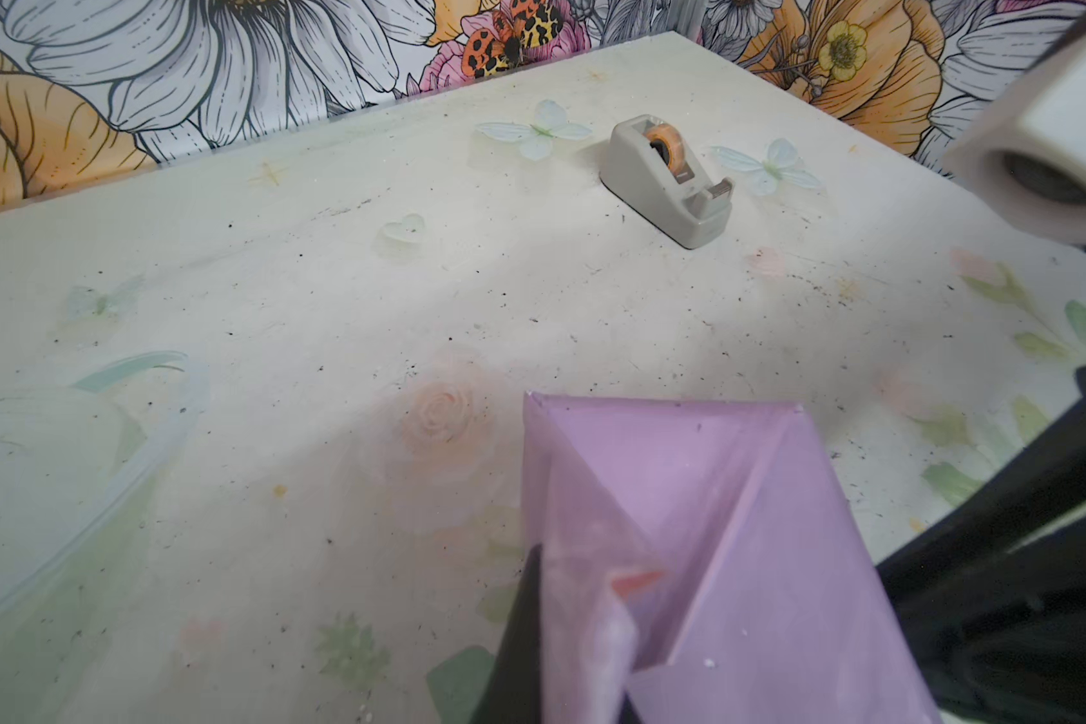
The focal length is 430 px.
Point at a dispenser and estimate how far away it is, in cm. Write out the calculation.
Position in the image: (672, 181)
Endpoints: (610, 133), (726, 226)
Span in the image = √((726 - 610)² + (226 - 133)²) = 149 px
Physical span ≈ 12.4 cm
Distance = focal length · physical span / span in the image = 430 · 12.4 / 149 = 35.8 cm
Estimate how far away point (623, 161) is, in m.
0.380
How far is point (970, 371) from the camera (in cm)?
31.6
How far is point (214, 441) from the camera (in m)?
0.239
